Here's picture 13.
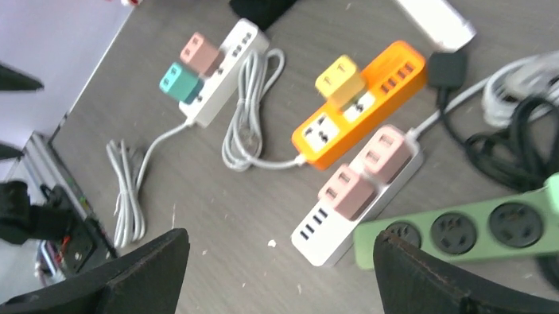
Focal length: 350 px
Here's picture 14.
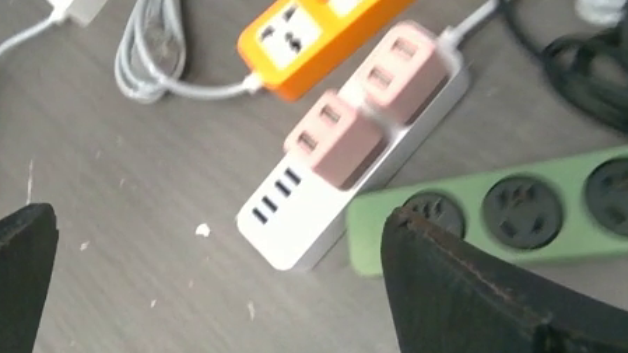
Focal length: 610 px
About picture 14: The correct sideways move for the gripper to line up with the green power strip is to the right.
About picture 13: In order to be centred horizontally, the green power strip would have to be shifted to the left.
